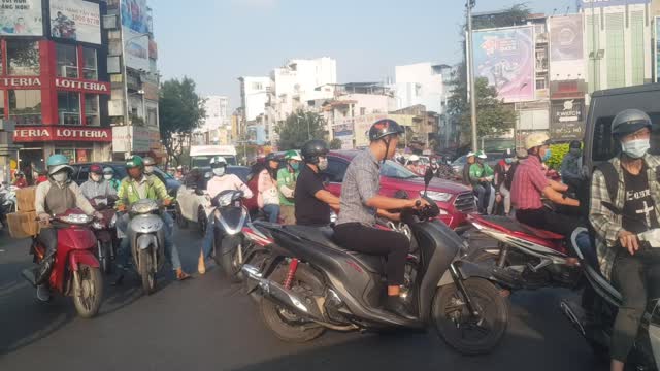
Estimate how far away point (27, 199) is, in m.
8.281
